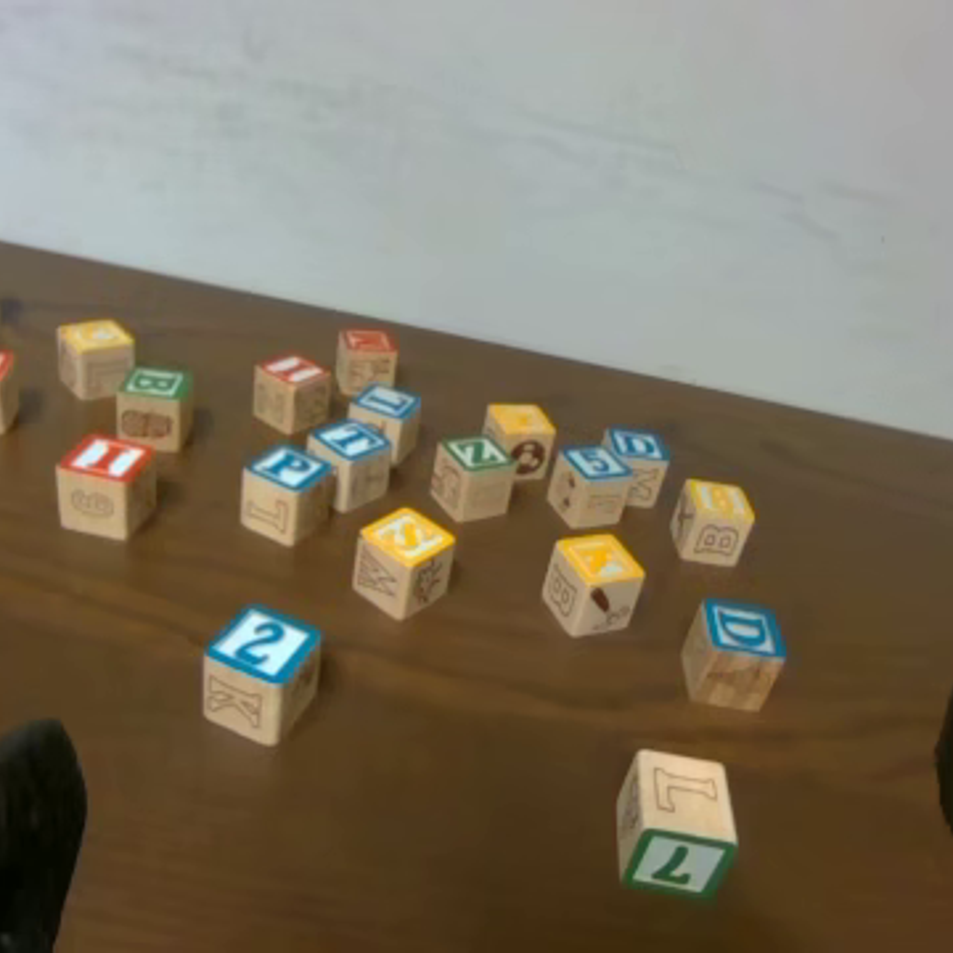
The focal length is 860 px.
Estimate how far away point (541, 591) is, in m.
0.39
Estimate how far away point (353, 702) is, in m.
0.32
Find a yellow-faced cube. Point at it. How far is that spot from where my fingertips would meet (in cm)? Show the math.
Where the fingertips would meet: at (495, 788), depth ≈ 9.5 cm
Yellow-faced cube: at (713, 512), depth ≈ 42.3 cm
Forward = object depth - fingertip depth = 42.3 - 9.5 = 32.8 cm
Right of the fingertips ≈ 10.6 cm
Down from the fingertips ≈ -1.5 cm
Total distance = √(forward² + right² + down²) = √(32.8² + 10.6² + (-1.5)²) = 34.5 cm
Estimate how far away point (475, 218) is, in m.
0.57
